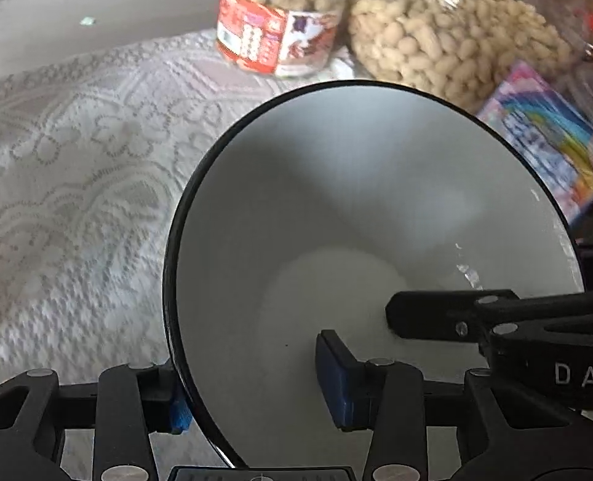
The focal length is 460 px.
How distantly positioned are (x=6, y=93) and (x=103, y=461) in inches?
15.78

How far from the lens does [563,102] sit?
29.8 centimetres

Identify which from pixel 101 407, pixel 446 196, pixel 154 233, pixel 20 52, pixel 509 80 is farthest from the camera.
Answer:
pixel 20 52

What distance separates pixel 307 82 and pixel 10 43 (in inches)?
40.28

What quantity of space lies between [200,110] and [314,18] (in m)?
0.13

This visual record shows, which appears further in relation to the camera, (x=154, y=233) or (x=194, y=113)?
(x=194, y=113)

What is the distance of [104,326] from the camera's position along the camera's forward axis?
0.26 metres

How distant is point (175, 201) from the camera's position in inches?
12.63

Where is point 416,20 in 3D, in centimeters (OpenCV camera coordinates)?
(11.2, -19.8, 37.5)

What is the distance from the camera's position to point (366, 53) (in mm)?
445

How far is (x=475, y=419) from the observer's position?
0.08 m

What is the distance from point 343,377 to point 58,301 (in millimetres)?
216

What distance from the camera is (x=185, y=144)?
0.35m

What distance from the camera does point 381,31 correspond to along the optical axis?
0.40m

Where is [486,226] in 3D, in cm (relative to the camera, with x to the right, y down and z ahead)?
(7.2, -0.5, 16.4)

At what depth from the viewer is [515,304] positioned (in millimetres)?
116

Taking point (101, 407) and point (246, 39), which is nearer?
point (101, 407)

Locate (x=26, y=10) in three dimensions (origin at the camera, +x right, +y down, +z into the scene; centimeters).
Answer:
(-79.9, -69.8, 108.2)

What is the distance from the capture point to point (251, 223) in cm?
14.3

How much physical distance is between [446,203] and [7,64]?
1.19 m

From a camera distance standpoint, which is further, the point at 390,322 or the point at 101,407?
the point at 390,322

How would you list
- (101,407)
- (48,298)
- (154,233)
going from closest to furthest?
(101,407) < (48,298) < (154,233)

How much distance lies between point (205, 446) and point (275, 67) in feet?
1.09
